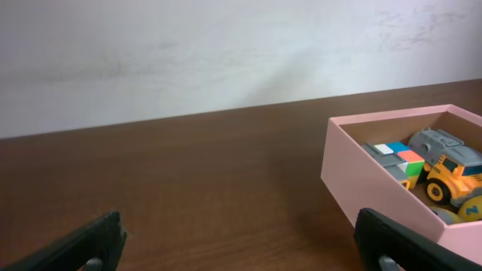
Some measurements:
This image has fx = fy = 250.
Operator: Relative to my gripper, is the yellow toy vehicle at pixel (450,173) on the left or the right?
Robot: right
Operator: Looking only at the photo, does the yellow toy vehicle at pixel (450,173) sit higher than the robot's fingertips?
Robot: yes
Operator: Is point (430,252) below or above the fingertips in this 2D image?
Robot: below
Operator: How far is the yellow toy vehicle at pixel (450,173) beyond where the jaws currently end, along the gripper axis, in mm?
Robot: 180 millimetres
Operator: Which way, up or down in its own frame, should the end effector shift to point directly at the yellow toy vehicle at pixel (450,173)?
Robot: down
